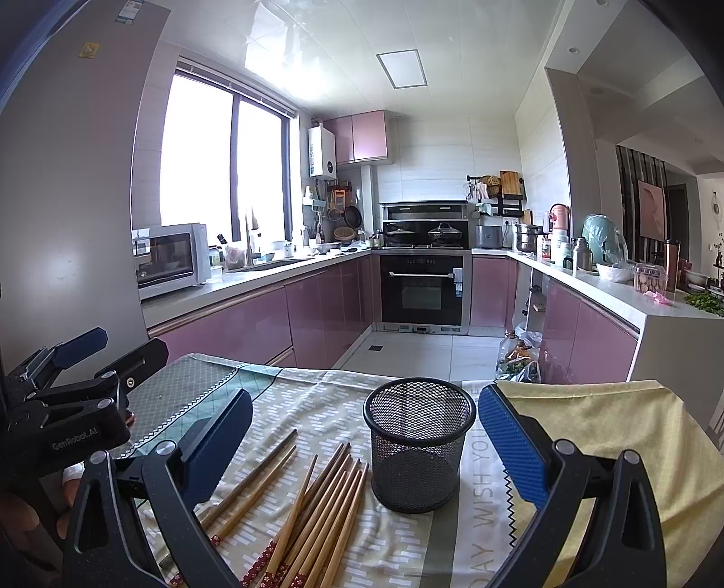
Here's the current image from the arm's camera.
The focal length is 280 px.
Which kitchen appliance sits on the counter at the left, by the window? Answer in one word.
Microwave
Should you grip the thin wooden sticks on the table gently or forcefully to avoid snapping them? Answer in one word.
Gently
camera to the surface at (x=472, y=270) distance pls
228 centimeters
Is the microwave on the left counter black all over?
No, it's mostly white.
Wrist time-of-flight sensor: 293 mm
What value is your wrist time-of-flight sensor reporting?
293 mm
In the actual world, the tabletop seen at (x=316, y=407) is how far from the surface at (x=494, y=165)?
300 centimeters
